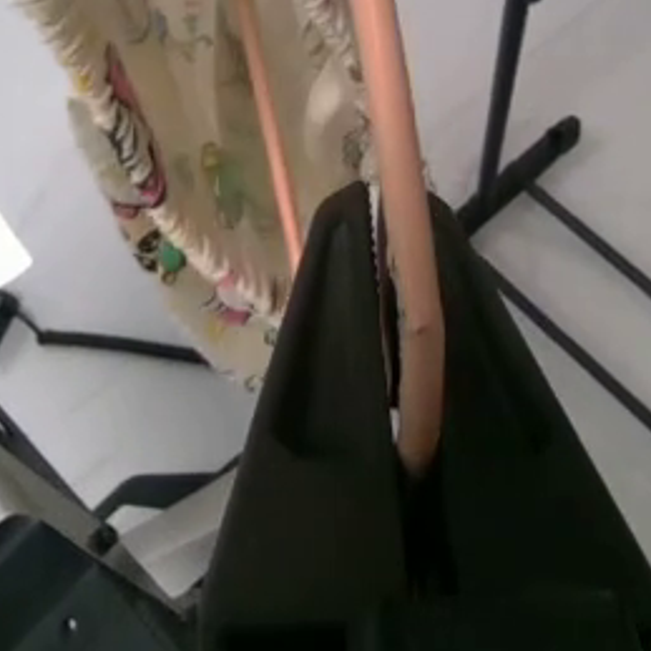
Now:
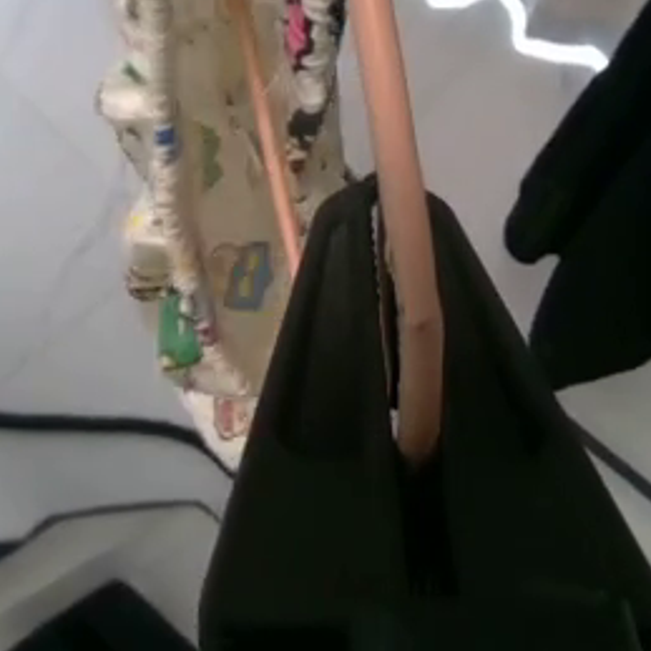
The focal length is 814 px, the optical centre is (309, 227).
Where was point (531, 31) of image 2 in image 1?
out of view
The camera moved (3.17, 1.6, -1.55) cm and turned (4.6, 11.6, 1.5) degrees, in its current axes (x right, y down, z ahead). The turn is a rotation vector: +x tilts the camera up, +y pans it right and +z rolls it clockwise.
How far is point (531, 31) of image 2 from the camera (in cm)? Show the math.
In image 1: out of view, so can't triangulate
Estimated depth: about 147.7 cm
